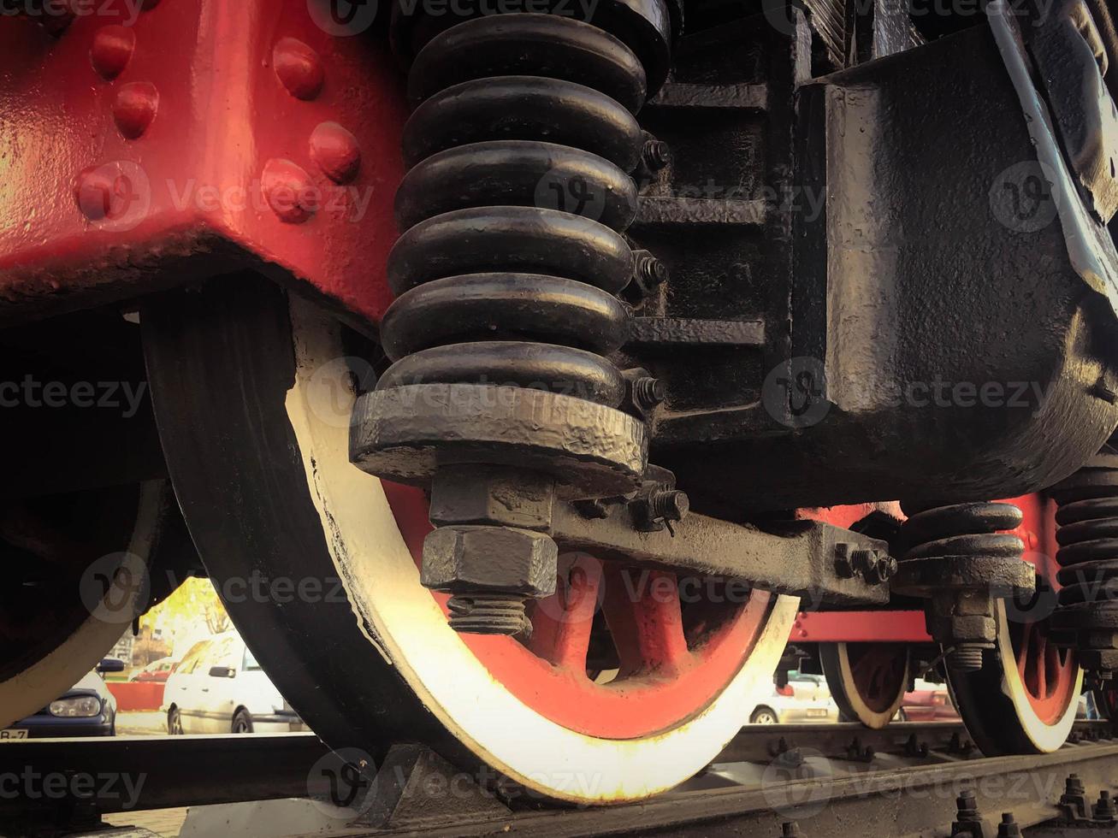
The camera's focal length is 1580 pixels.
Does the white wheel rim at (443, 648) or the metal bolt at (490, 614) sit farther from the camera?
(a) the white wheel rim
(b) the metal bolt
(a) the white wheel rim

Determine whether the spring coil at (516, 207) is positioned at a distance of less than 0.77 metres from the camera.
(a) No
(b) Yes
(a) No

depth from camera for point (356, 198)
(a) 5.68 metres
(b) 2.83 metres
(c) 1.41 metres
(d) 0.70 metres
(c) 1.41 metres

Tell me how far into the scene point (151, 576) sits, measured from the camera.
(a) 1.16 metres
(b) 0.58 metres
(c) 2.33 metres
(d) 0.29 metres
(c) 2.33 metres

